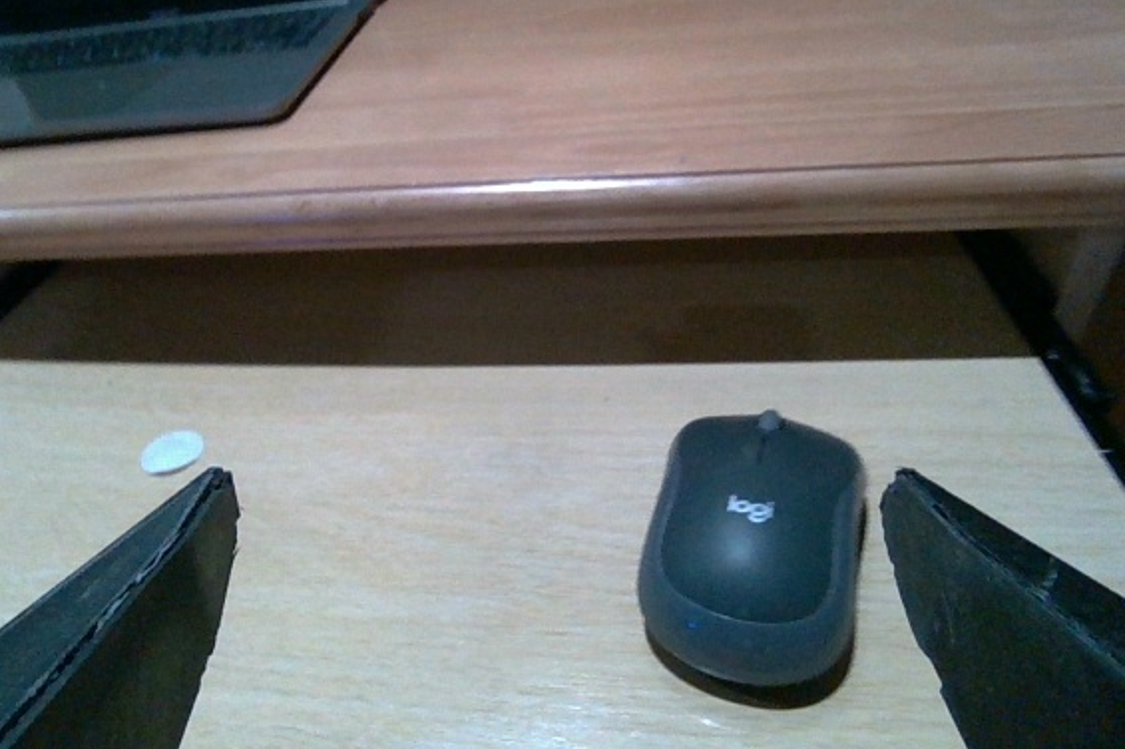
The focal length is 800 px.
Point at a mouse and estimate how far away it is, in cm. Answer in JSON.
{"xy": [751, 544], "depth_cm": 20.7}
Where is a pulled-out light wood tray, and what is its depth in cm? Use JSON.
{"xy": [431, 532], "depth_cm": 27.2}
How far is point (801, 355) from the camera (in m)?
0.316
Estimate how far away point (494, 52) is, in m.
0.442
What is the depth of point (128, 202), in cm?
33.4
